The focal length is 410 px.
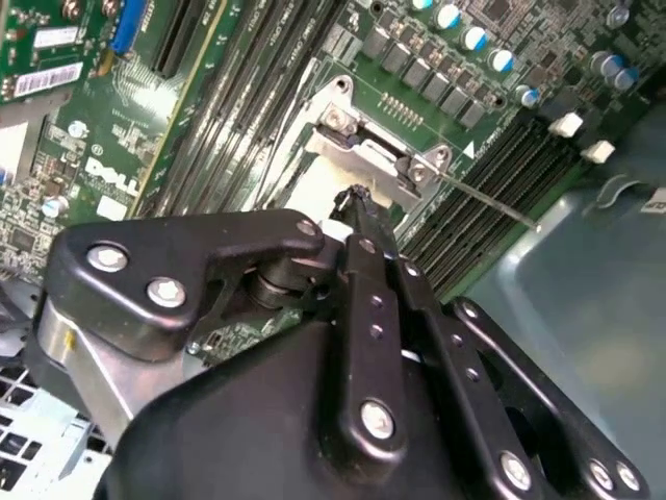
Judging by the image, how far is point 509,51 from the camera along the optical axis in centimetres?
17.1

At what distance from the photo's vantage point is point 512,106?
0.18 meters

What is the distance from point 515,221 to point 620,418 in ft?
0.33

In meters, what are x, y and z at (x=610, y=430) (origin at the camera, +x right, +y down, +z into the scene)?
(0.091, 0.060, 0.133)

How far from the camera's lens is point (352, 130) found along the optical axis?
0.19 meters

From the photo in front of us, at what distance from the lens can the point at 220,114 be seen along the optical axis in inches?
7.24

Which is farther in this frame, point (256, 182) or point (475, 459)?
point (256, 182)

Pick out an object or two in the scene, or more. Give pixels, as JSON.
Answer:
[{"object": "thin wire lever", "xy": [490, 204]}]

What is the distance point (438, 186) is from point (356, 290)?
0.12 m

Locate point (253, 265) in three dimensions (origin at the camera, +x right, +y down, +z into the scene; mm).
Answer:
(-21, 5, 113)

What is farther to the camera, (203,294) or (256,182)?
(256,182)

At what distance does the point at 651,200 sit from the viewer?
0.16m

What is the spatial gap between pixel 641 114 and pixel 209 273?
201 millimetres

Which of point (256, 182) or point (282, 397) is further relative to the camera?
point (256, 182)

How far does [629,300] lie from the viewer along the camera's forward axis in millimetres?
151

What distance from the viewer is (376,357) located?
0.253 feet

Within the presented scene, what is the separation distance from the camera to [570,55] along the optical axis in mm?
172
